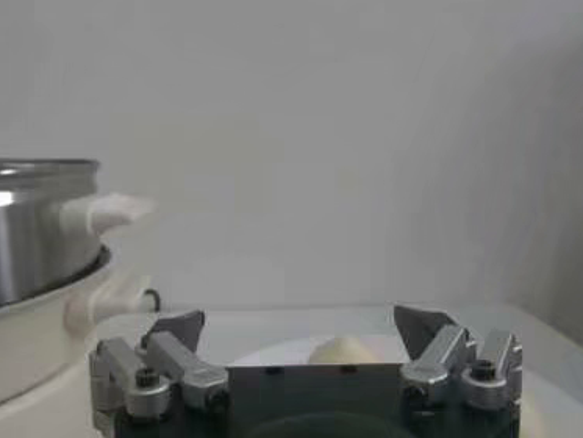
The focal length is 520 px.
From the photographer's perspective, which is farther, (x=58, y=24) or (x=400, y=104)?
(x=400, y=104)

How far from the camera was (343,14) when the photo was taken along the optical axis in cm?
71.1

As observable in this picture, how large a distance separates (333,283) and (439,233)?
177 mm

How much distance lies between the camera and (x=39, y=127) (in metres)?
0.670

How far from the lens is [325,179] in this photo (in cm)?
73.9

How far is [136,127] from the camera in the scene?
690mm

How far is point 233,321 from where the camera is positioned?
67.2 cm

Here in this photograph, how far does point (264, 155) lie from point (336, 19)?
0.701 feet

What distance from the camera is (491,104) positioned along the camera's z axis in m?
0.762

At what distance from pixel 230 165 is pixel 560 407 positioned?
48.1 centimetres

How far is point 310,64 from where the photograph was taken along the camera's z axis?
714 millimetres

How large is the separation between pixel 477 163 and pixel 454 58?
0.158m

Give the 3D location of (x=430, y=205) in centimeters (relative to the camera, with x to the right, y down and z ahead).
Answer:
(20.7, -2.0, 76.8)

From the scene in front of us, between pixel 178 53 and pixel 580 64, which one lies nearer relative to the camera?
pixel 178 53

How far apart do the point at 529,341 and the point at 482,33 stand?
1.434ft

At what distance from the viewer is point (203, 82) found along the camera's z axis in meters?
0.695

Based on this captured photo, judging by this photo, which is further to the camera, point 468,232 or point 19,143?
point 468,232

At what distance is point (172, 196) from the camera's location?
710 mm

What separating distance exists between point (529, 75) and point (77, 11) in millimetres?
644

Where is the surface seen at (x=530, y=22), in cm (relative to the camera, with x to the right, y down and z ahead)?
(35.5, -29.1, 75.6)

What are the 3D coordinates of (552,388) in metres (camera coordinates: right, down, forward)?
(0.223, 0.145, 0.441)
